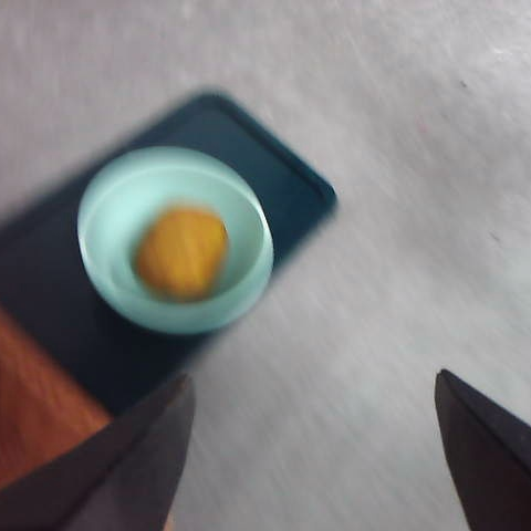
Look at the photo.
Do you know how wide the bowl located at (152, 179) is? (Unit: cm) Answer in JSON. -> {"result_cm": 12.5}
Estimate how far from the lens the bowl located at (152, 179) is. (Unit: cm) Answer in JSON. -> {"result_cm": 37.0}
